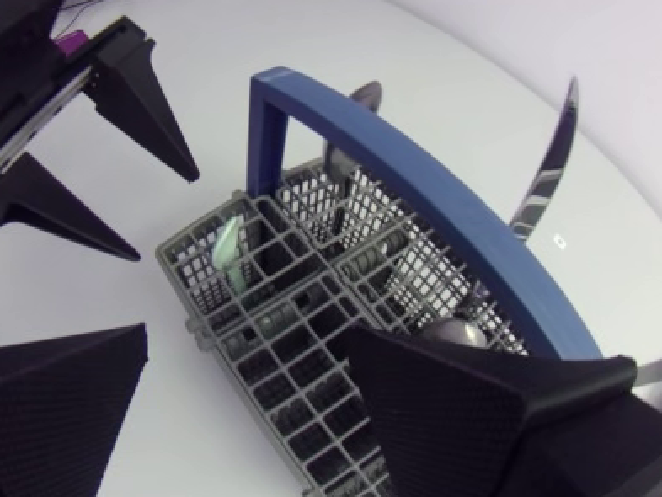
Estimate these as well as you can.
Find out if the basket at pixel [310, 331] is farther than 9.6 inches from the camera no
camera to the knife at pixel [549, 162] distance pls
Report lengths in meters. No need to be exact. It's roughly 0.14 meters from the lens.
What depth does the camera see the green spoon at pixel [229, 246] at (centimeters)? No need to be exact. It's roughly 19 centimeters from the lens.
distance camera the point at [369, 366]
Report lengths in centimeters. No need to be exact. About 10 centimeters.
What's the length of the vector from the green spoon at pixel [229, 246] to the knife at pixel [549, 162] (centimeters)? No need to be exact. 16 centimeters
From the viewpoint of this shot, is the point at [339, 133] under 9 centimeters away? no
